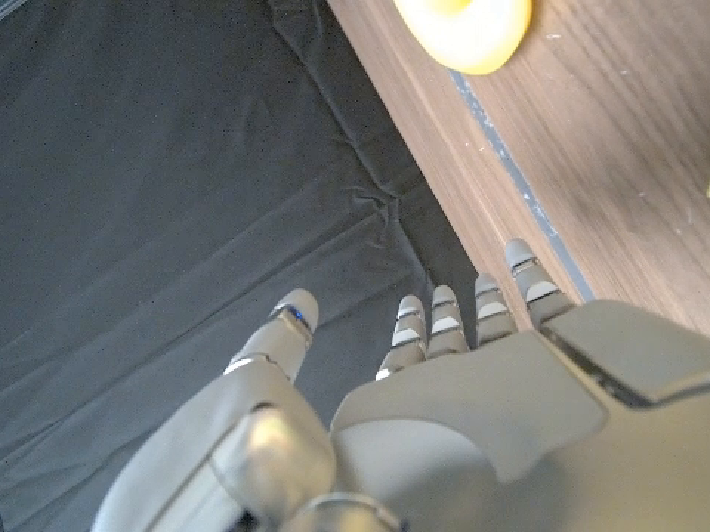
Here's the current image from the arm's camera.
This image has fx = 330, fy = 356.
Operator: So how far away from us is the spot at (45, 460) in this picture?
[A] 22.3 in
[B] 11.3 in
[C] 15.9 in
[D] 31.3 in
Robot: [A]
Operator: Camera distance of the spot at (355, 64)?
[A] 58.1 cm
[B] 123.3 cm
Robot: [A]
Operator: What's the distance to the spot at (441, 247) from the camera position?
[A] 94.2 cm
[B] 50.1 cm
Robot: [B]
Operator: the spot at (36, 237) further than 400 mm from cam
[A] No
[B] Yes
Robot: [B]
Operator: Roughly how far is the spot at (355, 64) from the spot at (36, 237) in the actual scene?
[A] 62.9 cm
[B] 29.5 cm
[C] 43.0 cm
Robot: [A]
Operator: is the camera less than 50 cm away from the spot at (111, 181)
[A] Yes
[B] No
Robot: [B]
